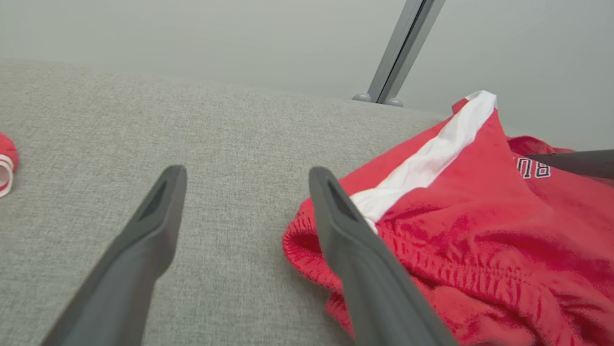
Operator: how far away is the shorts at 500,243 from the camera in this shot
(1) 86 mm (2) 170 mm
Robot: (2) 170 mm
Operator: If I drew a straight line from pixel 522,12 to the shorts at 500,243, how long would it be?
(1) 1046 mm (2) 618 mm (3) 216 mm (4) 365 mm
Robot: (2) 618 mm
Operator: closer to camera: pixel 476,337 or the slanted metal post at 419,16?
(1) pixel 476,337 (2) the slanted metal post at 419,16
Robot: (1) pixel 476,337
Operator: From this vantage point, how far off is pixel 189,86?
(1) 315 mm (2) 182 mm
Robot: (1) 315 mm
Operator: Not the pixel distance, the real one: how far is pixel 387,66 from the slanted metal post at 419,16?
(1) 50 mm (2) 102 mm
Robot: (2) 102 mm
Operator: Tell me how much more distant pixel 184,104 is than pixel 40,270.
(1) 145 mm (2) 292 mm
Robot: (1) 145 mm
